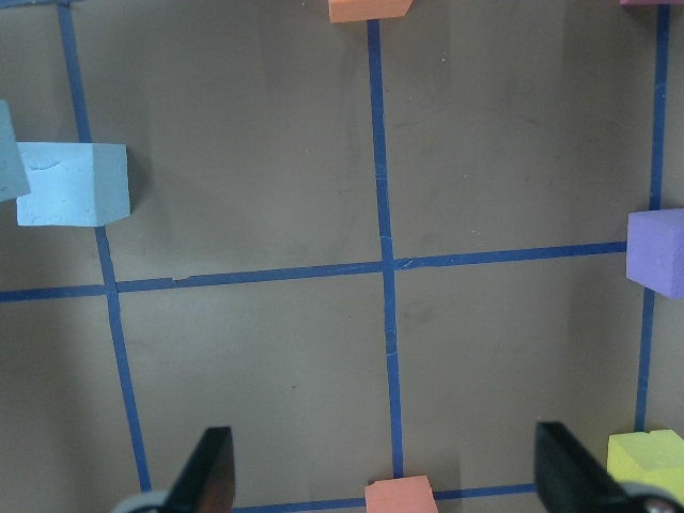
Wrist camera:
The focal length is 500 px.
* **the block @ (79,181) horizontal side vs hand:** Left
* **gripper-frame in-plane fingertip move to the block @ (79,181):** 20 centimeters to the left, 9 centimeters up
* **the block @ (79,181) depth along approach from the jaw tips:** 21 centimeters
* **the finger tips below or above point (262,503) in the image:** Above
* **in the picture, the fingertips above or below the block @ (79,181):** Below
